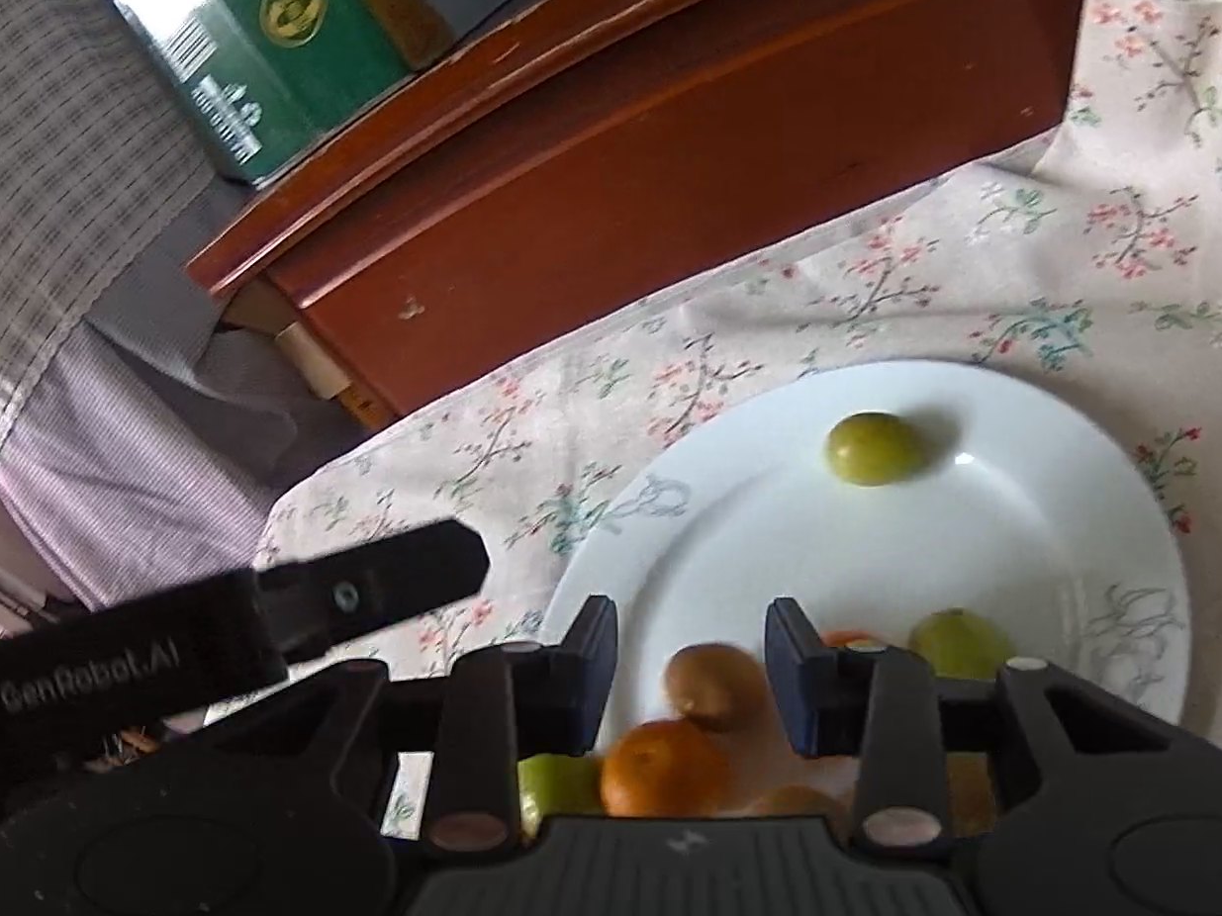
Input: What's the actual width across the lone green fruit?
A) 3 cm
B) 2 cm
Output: A
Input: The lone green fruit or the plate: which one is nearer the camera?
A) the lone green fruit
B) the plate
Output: B
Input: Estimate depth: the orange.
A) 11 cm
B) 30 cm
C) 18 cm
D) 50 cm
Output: C
